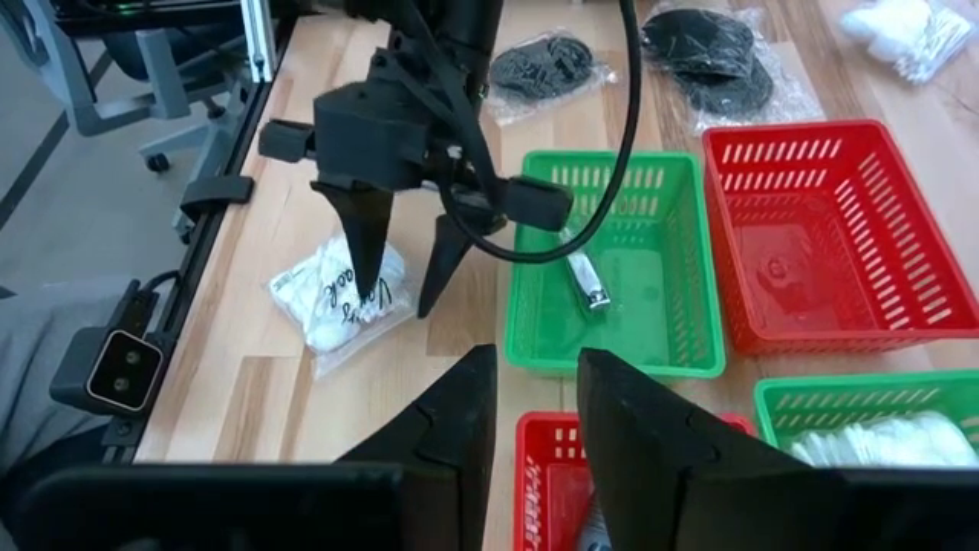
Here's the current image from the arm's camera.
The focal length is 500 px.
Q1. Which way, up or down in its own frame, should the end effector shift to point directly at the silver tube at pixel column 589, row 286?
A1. down

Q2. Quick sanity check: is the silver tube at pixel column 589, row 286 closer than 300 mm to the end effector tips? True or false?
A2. true

